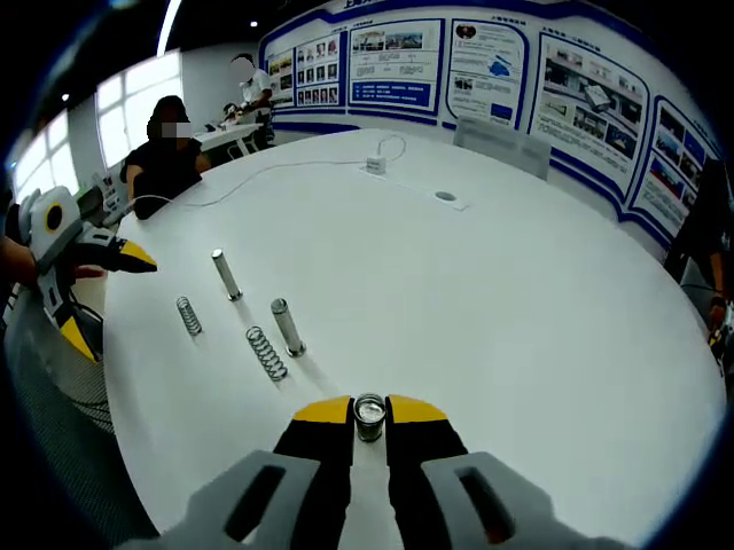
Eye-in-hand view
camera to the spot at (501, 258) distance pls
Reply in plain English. The spot at (501, 258) sits 0.292 meters from the camera.
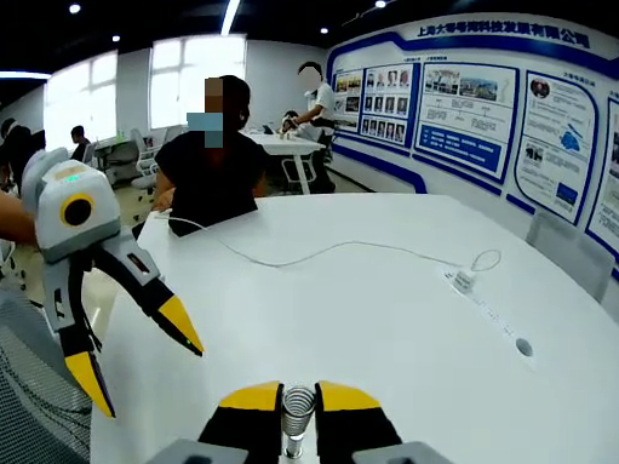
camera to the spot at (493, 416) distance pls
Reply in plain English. The spot at (493, 416) sits 0.180 meters from the camera.
